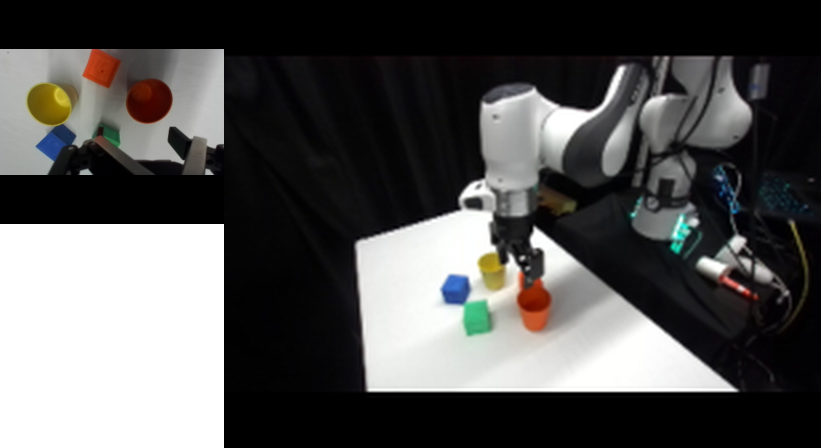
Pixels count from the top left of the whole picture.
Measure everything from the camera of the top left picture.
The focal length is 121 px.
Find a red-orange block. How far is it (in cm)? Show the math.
Location: (101, 68)
Endpoints: (88, 62), (115, 74)
Span in the image = √((115 − 88)² + (74 − 62)²) = 30 px
True span ≈ 5.2 cm
Depth = focal length × true span / span in the image = 121 × 5.2 / 30 = 21.0 cm
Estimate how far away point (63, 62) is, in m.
0.261
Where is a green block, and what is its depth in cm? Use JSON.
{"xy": [108, 134], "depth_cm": 27.4}
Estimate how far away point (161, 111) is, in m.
0.228
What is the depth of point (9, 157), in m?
0.345
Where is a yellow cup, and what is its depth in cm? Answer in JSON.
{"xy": [48, 103], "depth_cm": 26.5}
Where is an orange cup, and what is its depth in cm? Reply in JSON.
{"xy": [149, 101], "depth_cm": 28.1}
